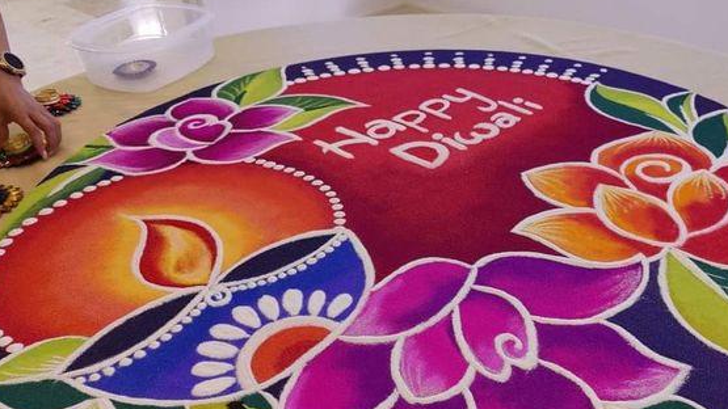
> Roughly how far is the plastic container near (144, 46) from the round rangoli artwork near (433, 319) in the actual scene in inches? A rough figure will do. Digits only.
30
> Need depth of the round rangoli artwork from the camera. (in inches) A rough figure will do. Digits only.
40
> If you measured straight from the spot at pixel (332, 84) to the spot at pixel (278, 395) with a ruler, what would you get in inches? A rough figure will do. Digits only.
25
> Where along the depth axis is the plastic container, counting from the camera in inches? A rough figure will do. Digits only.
60
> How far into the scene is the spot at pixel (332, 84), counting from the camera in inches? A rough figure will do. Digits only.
58
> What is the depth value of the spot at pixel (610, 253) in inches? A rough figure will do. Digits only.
44
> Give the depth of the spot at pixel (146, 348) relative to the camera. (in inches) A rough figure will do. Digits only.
39
